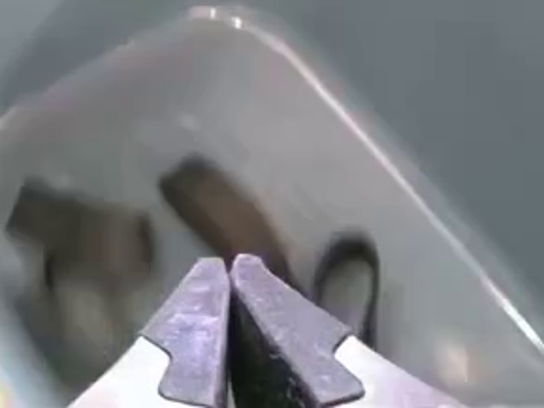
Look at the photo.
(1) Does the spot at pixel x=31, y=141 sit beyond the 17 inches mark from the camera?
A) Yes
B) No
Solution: B)
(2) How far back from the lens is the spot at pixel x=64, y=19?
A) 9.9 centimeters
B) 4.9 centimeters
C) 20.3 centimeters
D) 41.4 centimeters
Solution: C)
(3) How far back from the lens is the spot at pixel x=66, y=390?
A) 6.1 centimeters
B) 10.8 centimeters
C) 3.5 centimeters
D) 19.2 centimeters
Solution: D)
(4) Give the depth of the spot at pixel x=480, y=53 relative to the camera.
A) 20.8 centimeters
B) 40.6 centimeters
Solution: A)
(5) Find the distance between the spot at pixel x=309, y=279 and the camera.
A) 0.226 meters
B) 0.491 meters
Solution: A)
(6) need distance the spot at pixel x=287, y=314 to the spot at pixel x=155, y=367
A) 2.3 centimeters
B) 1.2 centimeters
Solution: A)
